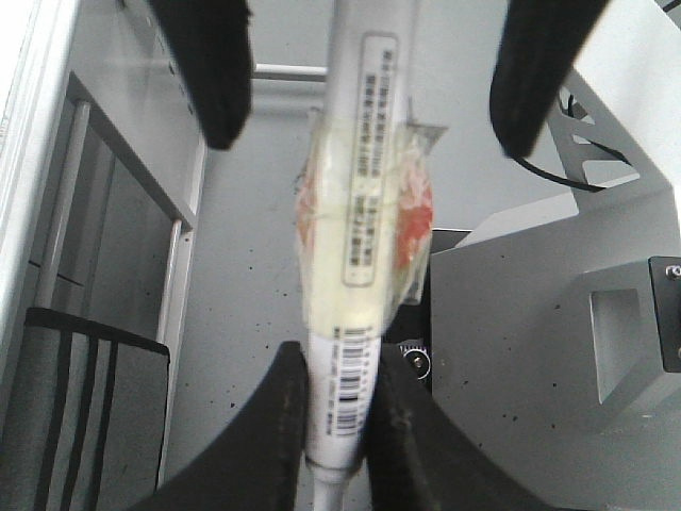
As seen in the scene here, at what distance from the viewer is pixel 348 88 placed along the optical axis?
3.42 inches

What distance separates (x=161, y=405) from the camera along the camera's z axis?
565 mm

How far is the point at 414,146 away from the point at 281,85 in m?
1.171

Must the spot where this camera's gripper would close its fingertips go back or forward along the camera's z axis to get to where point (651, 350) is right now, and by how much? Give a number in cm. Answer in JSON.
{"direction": "forward", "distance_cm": 19.4}

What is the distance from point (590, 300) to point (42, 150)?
1.567 feet

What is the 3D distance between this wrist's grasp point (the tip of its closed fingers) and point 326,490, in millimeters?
22

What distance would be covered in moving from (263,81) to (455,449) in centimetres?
121.4

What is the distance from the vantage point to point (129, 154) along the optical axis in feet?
1.506

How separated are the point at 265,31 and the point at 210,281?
23.46 inches

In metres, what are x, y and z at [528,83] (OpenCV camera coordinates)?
(0.029, -0.024, 0.083)

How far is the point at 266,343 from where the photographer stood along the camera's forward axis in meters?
1.037

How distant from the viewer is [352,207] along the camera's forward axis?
0.093 meters

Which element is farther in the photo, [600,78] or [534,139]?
[600,78]

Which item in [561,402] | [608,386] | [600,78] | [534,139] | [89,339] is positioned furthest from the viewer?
[561,402]

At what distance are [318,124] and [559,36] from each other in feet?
0.131

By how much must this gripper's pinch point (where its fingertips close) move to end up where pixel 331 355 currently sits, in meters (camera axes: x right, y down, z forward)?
(-0.002, -0.010, -0.015)

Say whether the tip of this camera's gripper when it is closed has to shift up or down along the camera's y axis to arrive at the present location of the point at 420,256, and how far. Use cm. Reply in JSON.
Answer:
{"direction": "up", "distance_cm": 2.8}

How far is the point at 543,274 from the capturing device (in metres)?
0.598

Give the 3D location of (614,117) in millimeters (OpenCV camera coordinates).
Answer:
(223, -95, 433)

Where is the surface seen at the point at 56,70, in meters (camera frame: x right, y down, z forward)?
(-0.137, -0.079, 0.256)

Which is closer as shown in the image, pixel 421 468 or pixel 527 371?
pixel 421 468

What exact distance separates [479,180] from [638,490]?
818 mm

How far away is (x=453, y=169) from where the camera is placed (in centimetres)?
118.8

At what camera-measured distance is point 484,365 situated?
27.52 inches

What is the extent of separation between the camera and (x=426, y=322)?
0.909 meters

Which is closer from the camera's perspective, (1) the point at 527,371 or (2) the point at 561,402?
(2) the point at 561,402

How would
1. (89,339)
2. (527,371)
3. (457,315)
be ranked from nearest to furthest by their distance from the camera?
1. (89,339)
2. (527,371)
3. (457,315)
